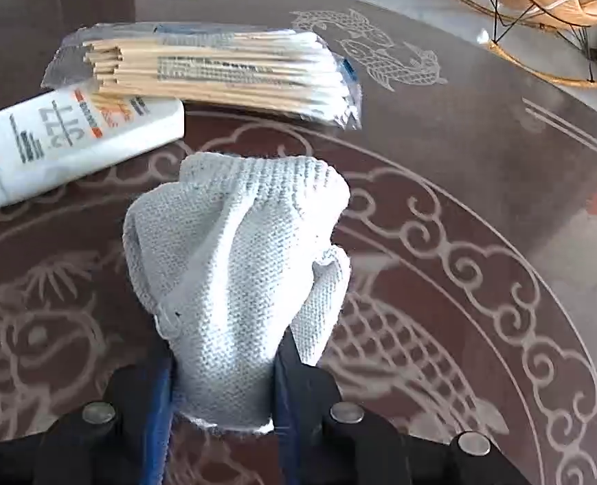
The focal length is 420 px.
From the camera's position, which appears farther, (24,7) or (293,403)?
(24,7)

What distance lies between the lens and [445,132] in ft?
0.740

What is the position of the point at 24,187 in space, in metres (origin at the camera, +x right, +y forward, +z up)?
(-0.101, 0.133, 0.020)

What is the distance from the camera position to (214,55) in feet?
0.592

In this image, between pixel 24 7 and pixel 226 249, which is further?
pixel 24 7

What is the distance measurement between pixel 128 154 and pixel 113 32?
74mm

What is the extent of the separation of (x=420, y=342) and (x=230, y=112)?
5.27 inches

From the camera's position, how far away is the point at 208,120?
0.189m

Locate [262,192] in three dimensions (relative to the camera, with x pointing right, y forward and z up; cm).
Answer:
(-1.0, 12.0, 1.4)

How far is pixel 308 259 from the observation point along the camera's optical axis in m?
0.117

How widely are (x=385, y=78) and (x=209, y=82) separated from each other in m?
0.118

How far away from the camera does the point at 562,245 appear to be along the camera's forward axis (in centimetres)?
20.1

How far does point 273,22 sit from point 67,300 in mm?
220

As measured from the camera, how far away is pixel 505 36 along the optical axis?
5.120ft

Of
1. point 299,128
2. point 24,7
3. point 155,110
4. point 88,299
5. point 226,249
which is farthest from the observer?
point 24,7

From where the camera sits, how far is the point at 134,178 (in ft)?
0.532

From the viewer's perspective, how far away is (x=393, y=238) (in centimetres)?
17.5

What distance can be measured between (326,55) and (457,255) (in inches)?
4.64

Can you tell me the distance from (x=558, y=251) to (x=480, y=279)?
0.066 meters

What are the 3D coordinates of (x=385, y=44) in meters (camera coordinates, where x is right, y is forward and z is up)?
(0.065, 0.269, 0.135)

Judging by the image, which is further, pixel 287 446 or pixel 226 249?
pixel 226 249

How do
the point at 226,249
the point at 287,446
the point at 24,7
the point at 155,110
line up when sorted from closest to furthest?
the point at 287,446, the point at 226,249, the point at 155,110, the point at 24,7

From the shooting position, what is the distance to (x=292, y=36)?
0.207 meters
